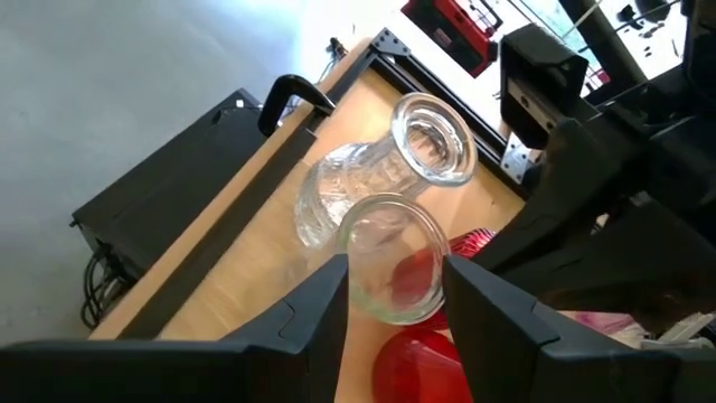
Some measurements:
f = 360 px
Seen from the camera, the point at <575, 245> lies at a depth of 121 mm.
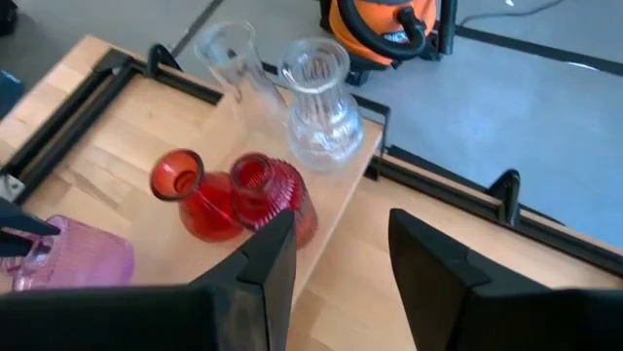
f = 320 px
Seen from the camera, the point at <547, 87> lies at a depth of 1411 mm.
